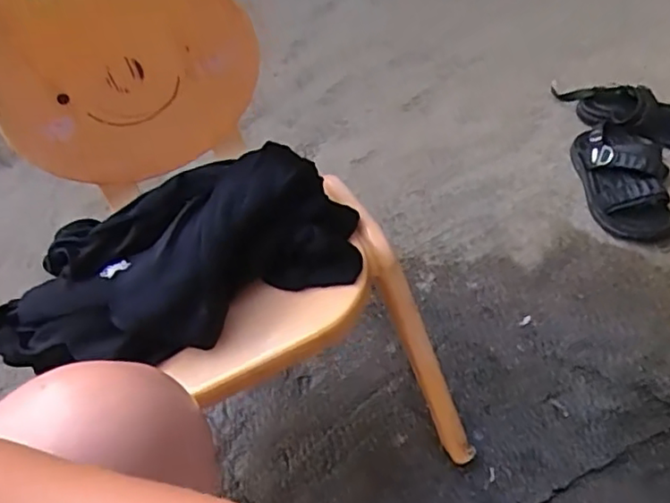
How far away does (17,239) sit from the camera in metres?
1.050

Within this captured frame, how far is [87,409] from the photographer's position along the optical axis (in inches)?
13.86

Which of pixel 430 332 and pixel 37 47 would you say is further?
pixel 430 332

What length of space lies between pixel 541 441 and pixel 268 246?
43.4 cm

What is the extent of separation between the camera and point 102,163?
65.0 centimetres

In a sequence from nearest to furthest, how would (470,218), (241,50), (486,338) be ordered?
(241,50), (486,338), (470,218)

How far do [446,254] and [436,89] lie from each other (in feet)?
1.198

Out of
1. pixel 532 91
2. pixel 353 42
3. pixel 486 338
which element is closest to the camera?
pixel 486 338

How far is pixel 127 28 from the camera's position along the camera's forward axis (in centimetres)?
58.7

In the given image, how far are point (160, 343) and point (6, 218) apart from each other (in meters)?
0.720

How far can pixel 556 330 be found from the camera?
818mm

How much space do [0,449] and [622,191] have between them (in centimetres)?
80.7

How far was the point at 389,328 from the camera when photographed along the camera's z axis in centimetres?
88.4

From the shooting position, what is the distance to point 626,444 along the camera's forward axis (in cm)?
73.4

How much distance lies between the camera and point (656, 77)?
1.054 metres

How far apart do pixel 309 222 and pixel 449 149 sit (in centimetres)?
53.3

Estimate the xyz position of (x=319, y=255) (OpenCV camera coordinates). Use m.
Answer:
(-0.014, 0.003, 0.565)

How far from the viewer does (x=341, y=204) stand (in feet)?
1.979

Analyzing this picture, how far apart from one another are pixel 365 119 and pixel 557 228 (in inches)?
16.03

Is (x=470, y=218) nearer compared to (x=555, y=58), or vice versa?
(x=470, y=218)

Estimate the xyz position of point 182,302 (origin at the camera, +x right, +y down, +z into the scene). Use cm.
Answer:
(-12.9, 4.3, 52.5)

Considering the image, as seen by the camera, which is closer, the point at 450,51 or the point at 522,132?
the point at 522,132

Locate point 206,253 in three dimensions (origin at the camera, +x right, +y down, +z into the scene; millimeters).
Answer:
(-111, 2, 536)
